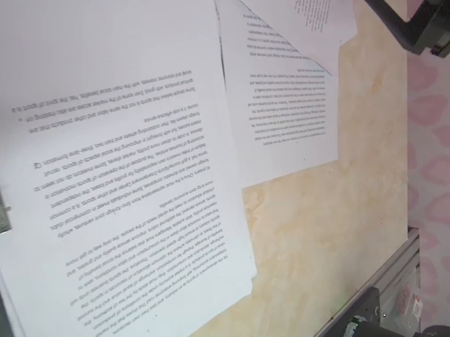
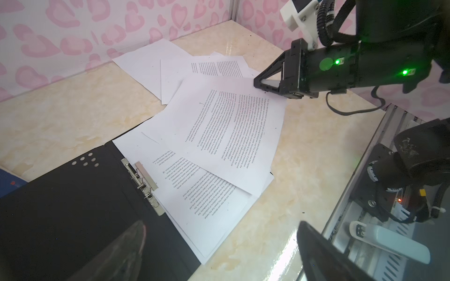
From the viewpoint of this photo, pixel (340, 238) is 29.7 centimeters away.
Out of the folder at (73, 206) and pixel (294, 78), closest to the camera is pixel (294, 78).
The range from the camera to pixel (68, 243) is 25.0 centimeters.
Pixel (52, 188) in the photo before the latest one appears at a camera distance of 17.1 centimeters.
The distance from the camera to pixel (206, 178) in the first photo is 26.8 centimeters.
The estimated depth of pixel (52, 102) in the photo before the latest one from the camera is 17.0 centimeters.
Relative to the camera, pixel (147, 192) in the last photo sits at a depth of 30.5 centimeters.
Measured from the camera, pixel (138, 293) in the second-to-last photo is 22.0 centimeters away.
